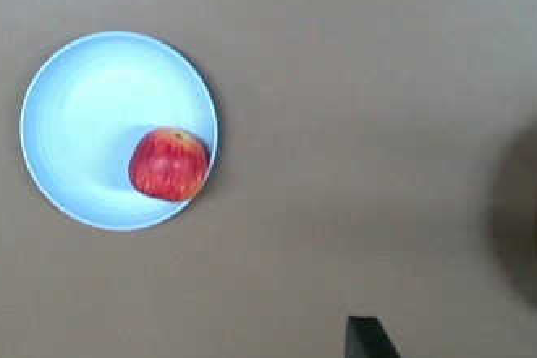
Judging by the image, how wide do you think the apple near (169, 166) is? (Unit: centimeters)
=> Somewhere near 7.1 cm.
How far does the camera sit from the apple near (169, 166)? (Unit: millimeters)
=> 582 mm from the camera.
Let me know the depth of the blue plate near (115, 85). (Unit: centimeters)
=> I'd estimate 63.8 cm.
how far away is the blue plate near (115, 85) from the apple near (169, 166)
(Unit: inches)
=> Approximately 4.4 in.
